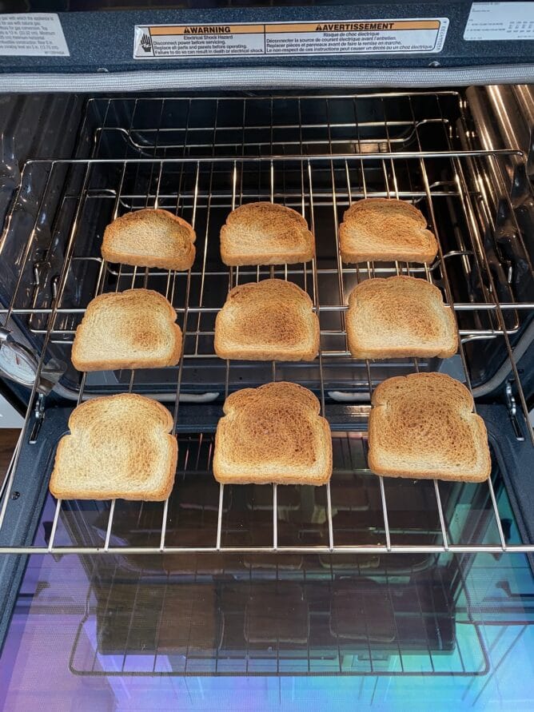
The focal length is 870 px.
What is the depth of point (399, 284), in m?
0.861
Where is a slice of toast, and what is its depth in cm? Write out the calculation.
Position in the image: (117, 451)
Endpoints: (51, 476), (171, 435)
Size in the image = sqrt((171 - 51)^2 + (476 - 435)^2) = 127 px
True size: about 11.3 cm
Distance from the camera = focal length * true size / size in the image = 870 * 11.3 / 127 = 77.4 cm
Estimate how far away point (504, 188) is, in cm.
84.0
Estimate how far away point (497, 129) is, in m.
0.852
